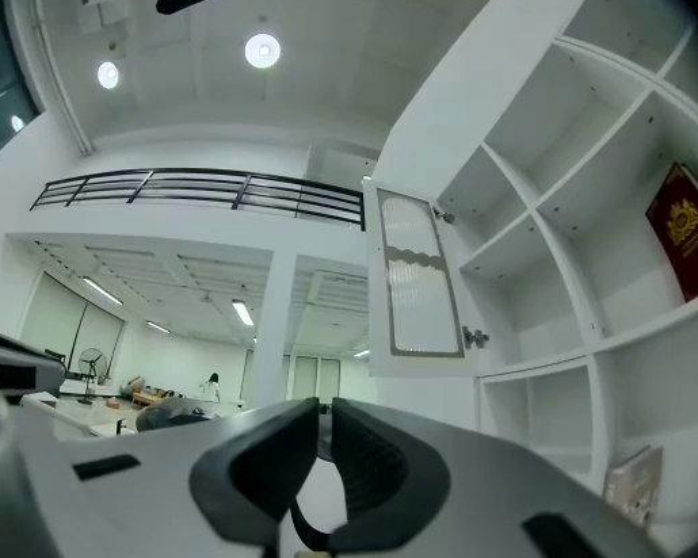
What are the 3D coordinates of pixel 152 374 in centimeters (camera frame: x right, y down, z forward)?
(-631.9, 303.1, 442.1)

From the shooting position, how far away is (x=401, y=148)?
70.72 inches

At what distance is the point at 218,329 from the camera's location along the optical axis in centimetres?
478.5

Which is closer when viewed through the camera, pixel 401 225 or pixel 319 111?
pixel 401 225

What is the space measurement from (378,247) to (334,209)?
7.208 feet

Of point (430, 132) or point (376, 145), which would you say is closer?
point (430, 132)

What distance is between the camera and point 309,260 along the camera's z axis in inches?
76.84

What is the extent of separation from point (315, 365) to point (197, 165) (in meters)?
6.416

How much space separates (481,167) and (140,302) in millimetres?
6170

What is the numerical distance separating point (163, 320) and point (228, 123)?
17.343ft

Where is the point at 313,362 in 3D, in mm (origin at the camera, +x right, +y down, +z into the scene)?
(-1171, 2858, 6578)

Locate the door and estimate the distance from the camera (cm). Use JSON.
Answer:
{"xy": [416, 276], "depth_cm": 55.5}

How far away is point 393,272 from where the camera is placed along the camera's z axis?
54.0 cm

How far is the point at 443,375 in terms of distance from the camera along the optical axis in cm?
43.6

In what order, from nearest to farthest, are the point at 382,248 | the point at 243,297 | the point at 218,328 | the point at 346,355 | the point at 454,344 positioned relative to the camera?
1. the point at 454,344
2. the point at 382,248
3. the point at 243,297
4. the point at 218,328
5. the point at 346,355

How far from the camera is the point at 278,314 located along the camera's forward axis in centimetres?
154.7

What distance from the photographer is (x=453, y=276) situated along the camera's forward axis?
0.598 metres

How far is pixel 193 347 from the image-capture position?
533.2 cm
